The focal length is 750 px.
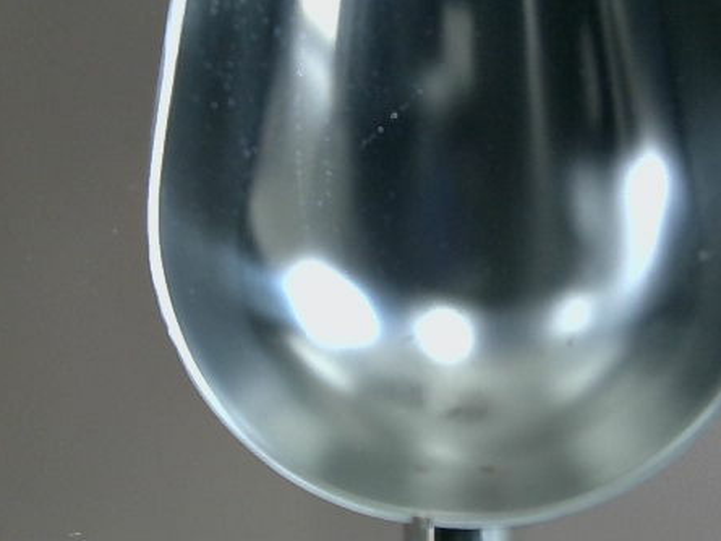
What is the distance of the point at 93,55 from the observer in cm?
34.3

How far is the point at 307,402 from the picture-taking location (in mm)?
155

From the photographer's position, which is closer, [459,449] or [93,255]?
[459,449]

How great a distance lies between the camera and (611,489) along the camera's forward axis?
14.0 centimetres

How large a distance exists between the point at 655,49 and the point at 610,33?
0.012 m

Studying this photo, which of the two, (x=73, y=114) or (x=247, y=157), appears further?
(x=73, y=114)

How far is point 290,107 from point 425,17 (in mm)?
36

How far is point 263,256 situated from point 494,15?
7.3 cm

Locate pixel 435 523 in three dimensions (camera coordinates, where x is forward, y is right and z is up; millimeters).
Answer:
(117, 12, -40)

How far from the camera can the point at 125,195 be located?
351 millimetres

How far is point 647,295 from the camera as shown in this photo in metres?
0.164

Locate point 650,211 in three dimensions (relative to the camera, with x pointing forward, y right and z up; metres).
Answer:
(0.167, 0.065, 0.013)

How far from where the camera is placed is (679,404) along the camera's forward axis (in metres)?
0.151

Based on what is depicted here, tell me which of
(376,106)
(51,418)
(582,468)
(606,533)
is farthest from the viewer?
(51,418)

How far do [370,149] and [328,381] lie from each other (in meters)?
0.052

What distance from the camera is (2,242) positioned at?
1.187 feet

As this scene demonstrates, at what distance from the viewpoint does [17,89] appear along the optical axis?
350 millimetres

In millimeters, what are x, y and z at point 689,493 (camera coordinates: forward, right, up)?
(338, 152, -103)

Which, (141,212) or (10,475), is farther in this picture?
(10,475)

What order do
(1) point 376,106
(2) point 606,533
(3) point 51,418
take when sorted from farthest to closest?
(3) point 51,418
(2) point 606,533
(1) point 376,106

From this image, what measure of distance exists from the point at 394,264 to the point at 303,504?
23.0cm

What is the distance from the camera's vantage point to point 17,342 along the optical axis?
0.369 meters

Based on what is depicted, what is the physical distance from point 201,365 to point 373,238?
0.046 meters
